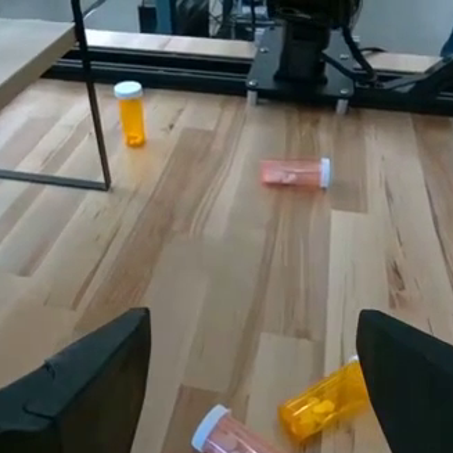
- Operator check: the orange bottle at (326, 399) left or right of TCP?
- The orange bottle at (326, 399)? right.
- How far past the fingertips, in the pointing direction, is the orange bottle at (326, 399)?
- 12.1 centimeters ahead.
